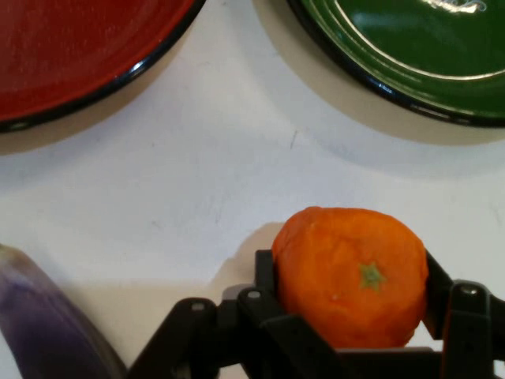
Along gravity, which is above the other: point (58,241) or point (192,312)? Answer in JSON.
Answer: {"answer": "point (192,312)"}
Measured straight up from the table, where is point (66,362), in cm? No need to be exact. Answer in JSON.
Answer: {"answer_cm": 3}
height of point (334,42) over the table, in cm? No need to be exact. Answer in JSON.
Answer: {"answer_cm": 4}
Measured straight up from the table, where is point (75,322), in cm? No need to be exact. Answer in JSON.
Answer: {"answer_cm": 2}
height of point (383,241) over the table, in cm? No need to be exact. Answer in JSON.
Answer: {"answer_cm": 9}
